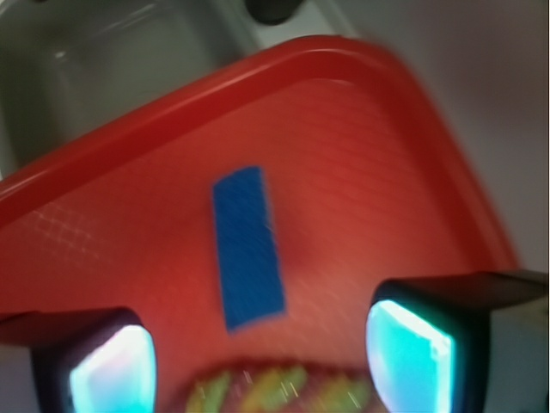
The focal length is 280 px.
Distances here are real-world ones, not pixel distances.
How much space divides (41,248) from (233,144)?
0.122 m

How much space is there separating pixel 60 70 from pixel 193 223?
7.72 inches

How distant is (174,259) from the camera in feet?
0.489

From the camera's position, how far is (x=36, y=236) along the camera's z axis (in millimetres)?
151

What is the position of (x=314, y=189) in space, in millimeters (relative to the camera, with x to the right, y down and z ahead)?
(29, -11, 155)

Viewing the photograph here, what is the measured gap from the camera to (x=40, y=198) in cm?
15.1

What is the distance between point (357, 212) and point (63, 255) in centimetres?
16.3

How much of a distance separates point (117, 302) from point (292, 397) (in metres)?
0.100

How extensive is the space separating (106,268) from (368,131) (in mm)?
163

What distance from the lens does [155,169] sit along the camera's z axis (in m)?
0.156

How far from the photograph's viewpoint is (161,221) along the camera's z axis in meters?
0.152

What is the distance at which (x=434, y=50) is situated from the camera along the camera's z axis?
0.570ft

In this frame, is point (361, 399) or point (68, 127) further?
point (68, 127)

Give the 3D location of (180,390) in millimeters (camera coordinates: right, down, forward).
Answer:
(-40, 90, 138)

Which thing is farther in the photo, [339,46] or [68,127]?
[68,127]

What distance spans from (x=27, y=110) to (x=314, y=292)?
0.236m

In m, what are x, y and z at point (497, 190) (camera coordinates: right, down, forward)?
(0.144, -0.012, 0.162)

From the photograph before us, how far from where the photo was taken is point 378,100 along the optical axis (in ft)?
0.526

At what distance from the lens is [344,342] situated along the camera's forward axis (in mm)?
142

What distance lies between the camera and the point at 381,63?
15.5 cm

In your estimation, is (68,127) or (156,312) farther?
(68,127)
